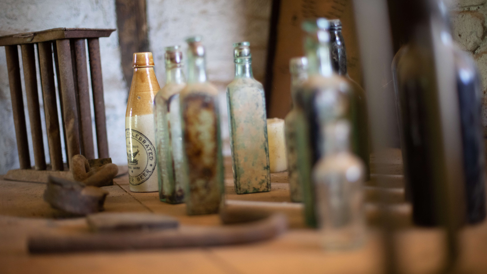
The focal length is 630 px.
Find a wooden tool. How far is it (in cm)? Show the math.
Position in the image: (162, 237)
Edges: (29, 246), (285, 229)
Span in pixels = √((285 - 29)² + (246 - 229)²) = 257 px
Physical span ≈ 26.9 cm
Depth = focal length · physical span / span in pixels = 630 · 26.9 / 257 = 65.9 cm
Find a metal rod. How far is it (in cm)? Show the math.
Position in the image: (68, 97)
Edges: (63, 39), (71, 165)
Span in pixels = √((71 - 63)² + (165 - 39)²) = 126 px
Physical span ≈ 22.0 cm
Depth = focal length · physical span / span in pixels = 630 · 22.0 / 126 = 110.0 cm
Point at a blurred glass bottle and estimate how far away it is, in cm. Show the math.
Position in the image: (317, 107)
Edges: (307, 224), (323, 18)
Span in pixels = √((323 - 307)² + (224 - 18)²) = 207 px
Physical span ≈ 21.0 cm
Depth = focal length · physical span / span in pixels = 630 · 21.0 / 207 = 63.9 cm
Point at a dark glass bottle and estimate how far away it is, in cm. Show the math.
Position in the image: (355, 96)
Edges: (333, 20), (369, 177)
Span in pixels = √((369 - 333)² + (177 - 20)²) = 161 px
Physical span ≈ 23.0 cm
Depth = focal length · physical span / span in pixels = 630 · 23.0 / 161 = 90.0 cm
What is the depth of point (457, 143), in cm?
65.5
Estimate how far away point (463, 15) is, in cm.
112.5
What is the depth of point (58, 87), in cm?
112.4
